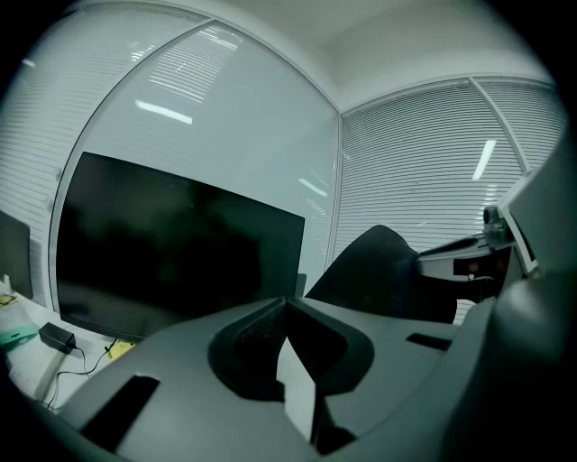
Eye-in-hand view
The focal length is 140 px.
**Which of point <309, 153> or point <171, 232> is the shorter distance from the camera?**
point <171, 232>

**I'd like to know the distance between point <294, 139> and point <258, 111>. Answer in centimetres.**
22.6

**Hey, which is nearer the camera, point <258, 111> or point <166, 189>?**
point <166, 189>

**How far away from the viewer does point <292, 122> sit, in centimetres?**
61.3

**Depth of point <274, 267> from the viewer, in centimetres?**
33.0

